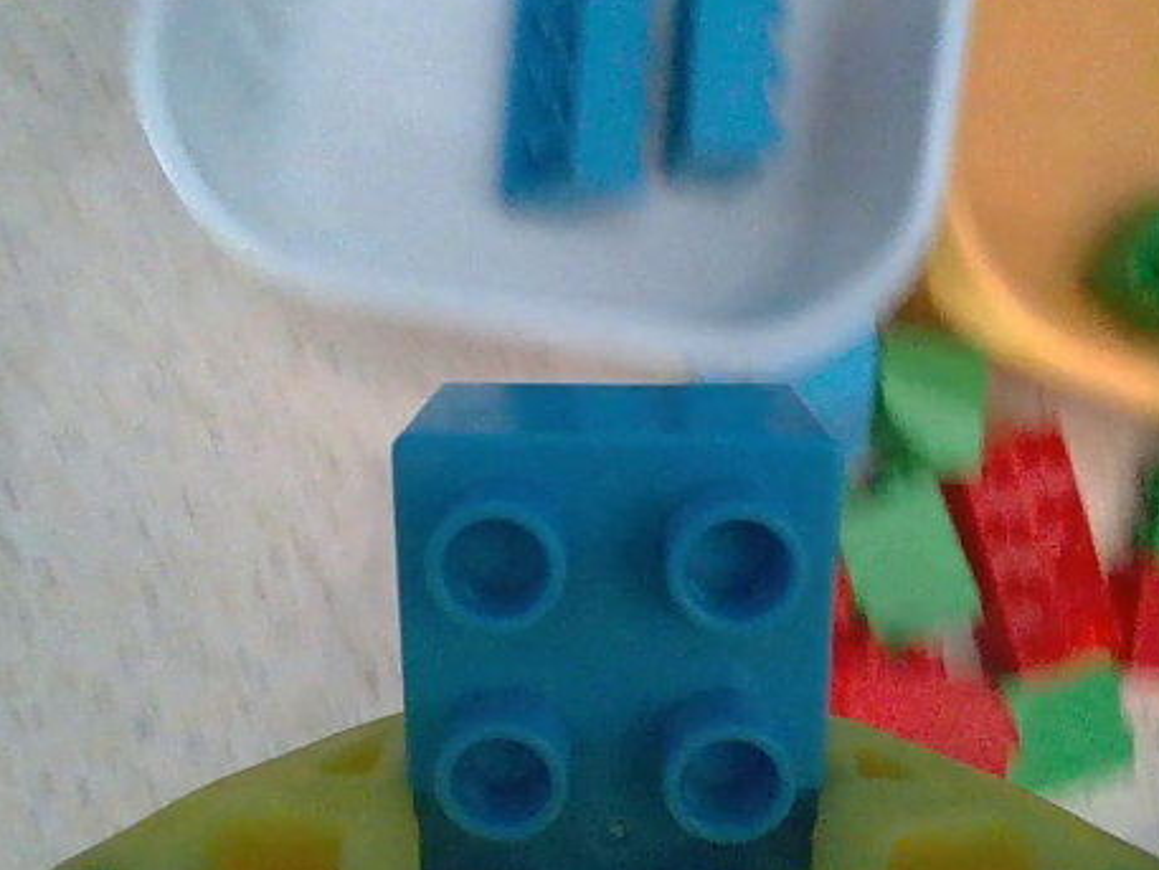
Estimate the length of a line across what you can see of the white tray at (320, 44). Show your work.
Actual size ≈ 16.3 cm
Edge pixels: (135, 87), (957, 87)
Size in the image = 957 − 135 = 822 px
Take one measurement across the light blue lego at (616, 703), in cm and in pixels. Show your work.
Actual size ≈ 3.0 cm
Edge pixels: (407, 703), (825, 703)
Size in the image = 825 − 407 = 418 px
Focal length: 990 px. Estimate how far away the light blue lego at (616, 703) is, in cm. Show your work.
Distance = focal length × actual size / size in the image = 990 × 3.0 / 418 = 7.1 cm
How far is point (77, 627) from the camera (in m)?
0.233
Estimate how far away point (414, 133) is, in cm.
25.4
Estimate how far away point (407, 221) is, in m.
0.253
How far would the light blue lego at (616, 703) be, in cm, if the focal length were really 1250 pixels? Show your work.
Distance = focal length × actual size / size in the image = 1250 × 3.0 / 418 = 9.0 cm
